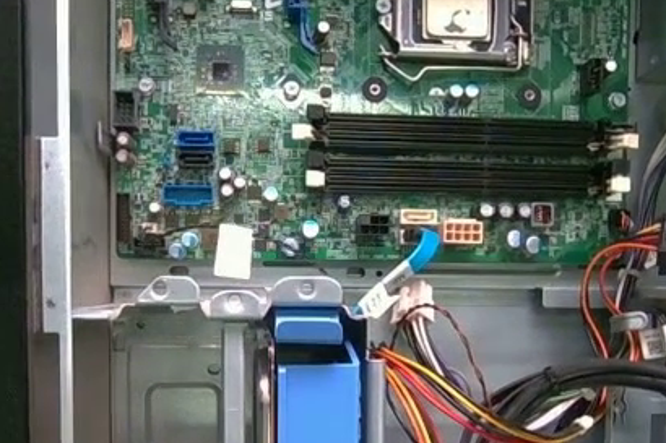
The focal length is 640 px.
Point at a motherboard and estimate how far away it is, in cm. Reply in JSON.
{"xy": [338, 86], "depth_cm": 30.3}
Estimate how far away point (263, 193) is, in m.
0.300
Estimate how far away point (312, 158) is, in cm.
28.4
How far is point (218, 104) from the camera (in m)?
0.298
